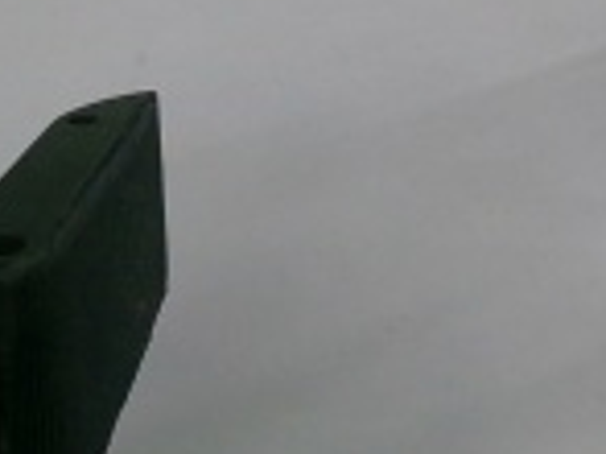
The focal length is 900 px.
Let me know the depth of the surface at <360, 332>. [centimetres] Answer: 17.8 cm
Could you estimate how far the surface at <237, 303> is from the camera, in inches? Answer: 7.0 in
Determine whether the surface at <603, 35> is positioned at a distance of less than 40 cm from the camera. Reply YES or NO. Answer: YES
